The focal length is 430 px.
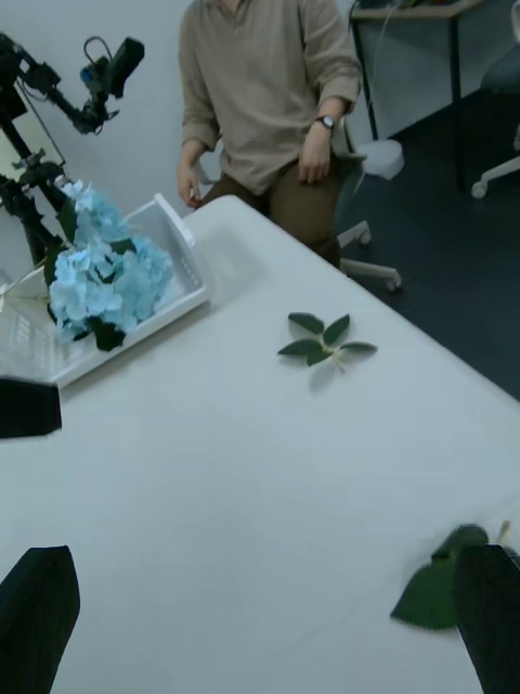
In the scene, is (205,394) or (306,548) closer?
(306,548)

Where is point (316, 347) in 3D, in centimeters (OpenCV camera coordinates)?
(8.1, -0.1, 55.5)

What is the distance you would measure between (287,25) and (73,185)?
2.701 ft

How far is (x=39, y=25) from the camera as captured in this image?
5.597 ft

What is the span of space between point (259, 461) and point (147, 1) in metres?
2.090

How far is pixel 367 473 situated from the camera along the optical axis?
0.424 meters

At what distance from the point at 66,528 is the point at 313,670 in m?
0.338

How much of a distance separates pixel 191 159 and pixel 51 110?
0.958m

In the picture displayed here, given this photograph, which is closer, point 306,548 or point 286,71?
point 306,548

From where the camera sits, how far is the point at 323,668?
33.0 centimetres

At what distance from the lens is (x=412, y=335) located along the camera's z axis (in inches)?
20.56

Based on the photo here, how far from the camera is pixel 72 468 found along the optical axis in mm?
588

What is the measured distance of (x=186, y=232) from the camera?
0.674m

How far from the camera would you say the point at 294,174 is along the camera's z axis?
129.2cm

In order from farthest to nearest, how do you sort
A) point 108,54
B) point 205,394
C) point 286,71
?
point 108,54 > point 286,71 > point 205,394

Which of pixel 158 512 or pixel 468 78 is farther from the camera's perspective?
pixel 468 78

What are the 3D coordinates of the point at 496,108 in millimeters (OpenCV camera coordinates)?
(1354, -1340, 2354)

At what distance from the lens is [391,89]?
2.317 meters

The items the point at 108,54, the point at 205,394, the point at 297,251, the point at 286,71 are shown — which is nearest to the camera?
the point at 205,394

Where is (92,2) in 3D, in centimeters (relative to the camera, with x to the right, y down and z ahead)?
(-65.9, -140.8, 171.5)

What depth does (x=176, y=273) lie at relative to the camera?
83.0 centimetres

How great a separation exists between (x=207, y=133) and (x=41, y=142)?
906mm

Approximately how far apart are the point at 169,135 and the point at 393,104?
127.8 cm
